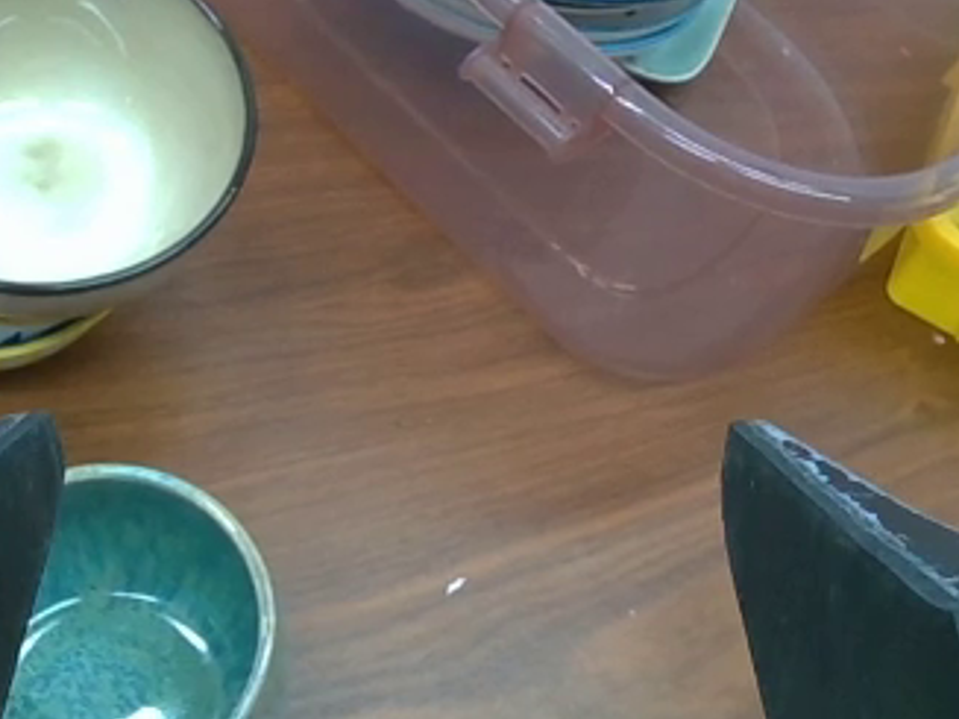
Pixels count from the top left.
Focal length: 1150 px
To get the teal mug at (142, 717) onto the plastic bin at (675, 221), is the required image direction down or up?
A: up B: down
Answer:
A
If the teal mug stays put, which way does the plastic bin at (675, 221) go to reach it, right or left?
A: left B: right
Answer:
A
